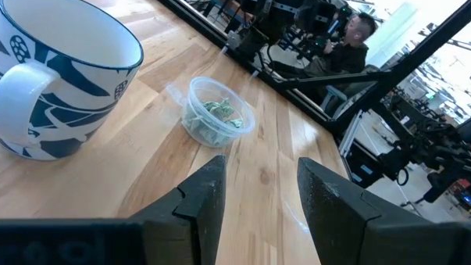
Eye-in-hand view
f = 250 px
Compute the x-y correction (tool frame, no approach) needed to point the gripper at the handle at <27, 78>. Roughly is fine. Reply in plain English.
Answer: 128 mm left and 33 mm up.
Approach-axis distance from fingertips to the handle at <27, 78>, please. Roughly is fine. Reply in plain English.
Answer: I'd say 41 mm.
